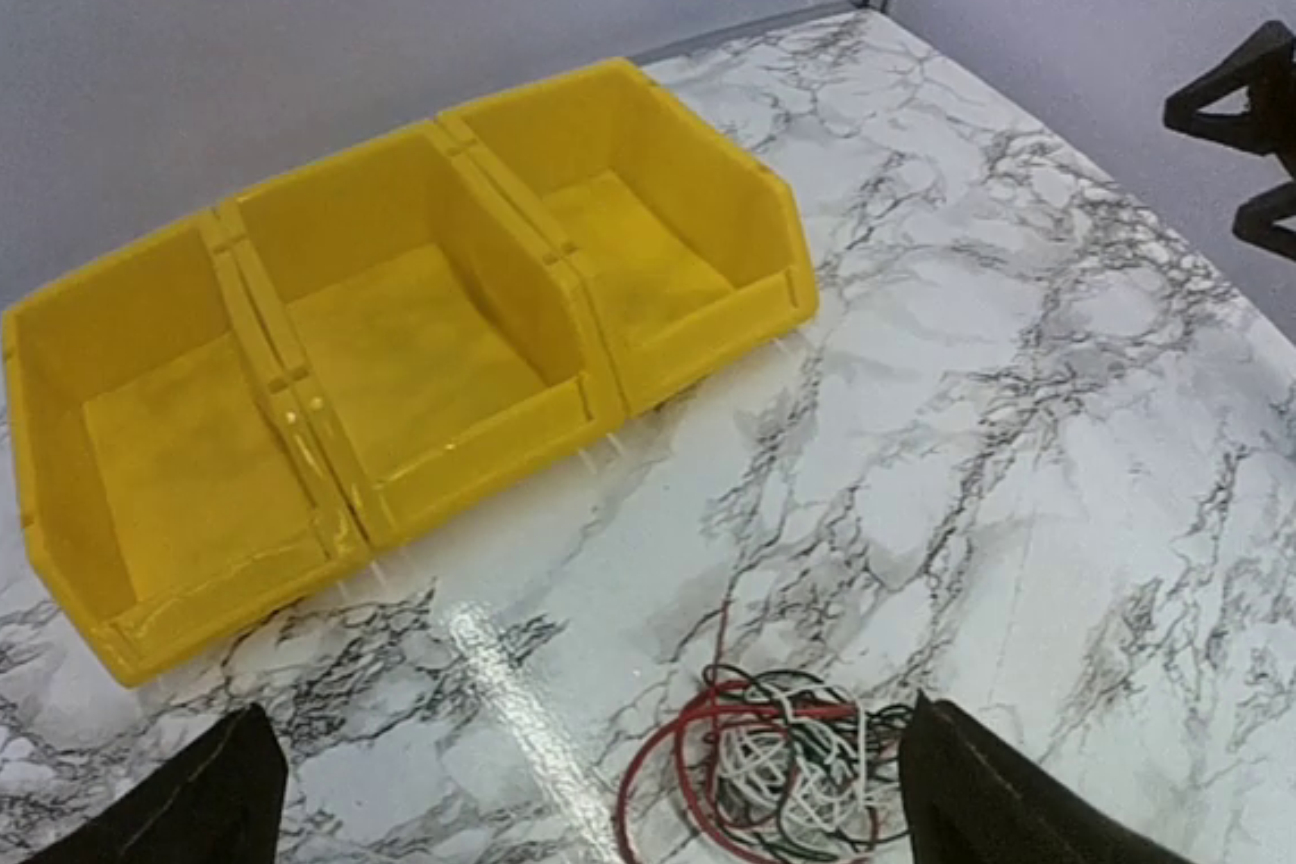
The range from the camera to the yellow bin at (677,232) is 0.434 meters.
To fit around the yellow tray at (430,329), the fingers should spread 0.118 meters.
The depth of the yellow tray at (430,329) is 0.388 meters.
